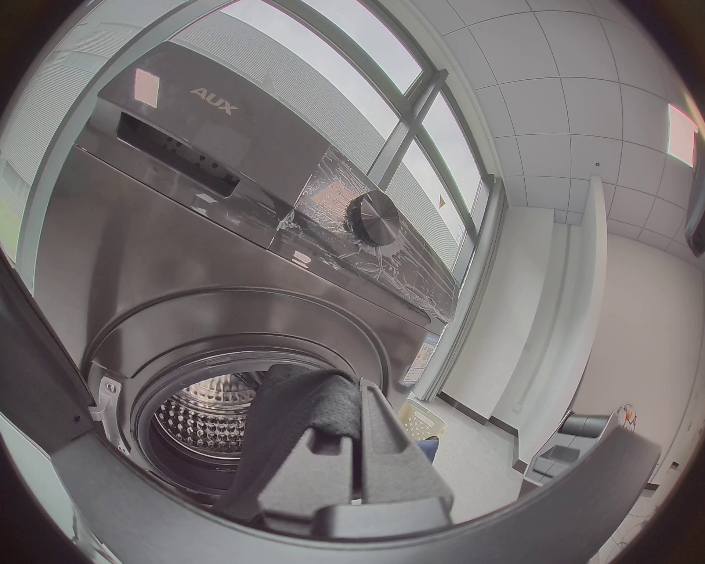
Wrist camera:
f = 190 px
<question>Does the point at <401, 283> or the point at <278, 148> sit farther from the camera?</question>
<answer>point at <401, 283></answer>
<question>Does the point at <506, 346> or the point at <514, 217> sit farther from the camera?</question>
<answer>point at <514, 217></answer>
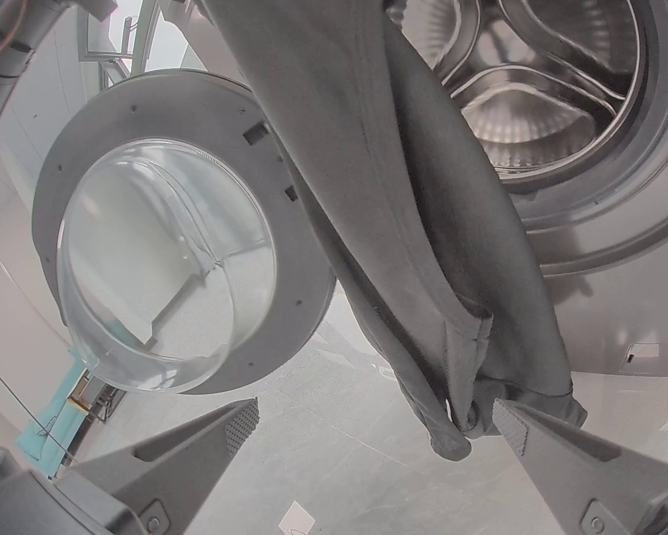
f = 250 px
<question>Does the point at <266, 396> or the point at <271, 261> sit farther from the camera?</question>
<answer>point at <266, 396></answer>
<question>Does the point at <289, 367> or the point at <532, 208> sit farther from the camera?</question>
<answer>point at <289, 367></answer>
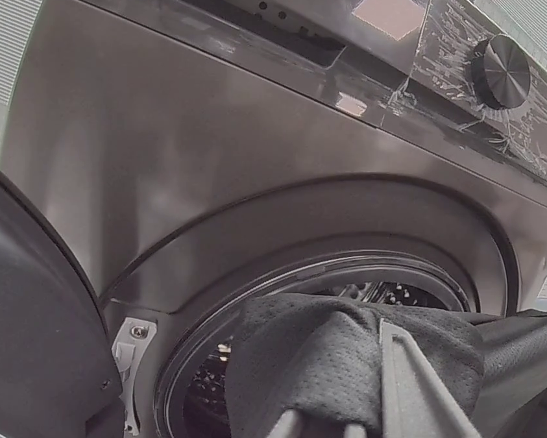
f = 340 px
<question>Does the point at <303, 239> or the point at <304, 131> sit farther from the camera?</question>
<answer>point at <303, 239></answer>
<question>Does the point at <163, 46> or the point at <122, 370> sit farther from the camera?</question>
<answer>point at <122, 370></answer>
